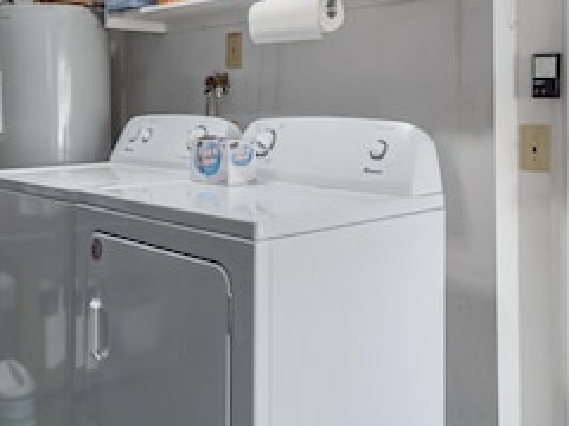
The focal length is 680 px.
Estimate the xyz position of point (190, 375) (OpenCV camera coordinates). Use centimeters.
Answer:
(-20, 34, 154)

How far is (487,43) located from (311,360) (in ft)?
3.26

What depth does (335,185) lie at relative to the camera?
1879mm

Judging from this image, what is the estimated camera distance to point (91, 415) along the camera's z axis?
1.89 meters

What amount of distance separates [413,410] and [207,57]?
1.53 m

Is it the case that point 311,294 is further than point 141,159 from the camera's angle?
No

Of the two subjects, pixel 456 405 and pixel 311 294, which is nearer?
pixel 311 294

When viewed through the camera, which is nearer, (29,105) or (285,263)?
(285,263)

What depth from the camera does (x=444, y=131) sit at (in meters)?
1.97

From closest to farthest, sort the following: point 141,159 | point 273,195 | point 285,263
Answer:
point 285,263 < point 273,195 < point 141,159

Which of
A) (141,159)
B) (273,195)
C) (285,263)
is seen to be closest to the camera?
(285,263)

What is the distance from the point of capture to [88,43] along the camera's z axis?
2673 mm

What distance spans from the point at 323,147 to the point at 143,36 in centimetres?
141

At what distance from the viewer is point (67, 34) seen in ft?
8.53

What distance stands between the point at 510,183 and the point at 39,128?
176cm

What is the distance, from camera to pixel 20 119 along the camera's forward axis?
8.58ft

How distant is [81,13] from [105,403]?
154 cm

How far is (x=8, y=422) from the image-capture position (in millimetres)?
2323

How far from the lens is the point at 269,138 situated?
207cm

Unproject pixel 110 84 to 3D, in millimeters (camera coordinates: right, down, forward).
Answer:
(-755, -568, 2870)

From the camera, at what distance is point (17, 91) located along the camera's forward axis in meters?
2.60

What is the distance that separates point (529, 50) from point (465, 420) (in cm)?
108

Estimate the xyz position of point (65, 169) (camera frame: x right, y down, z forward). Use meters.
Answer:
(-0.80, -0.17, 2.45)
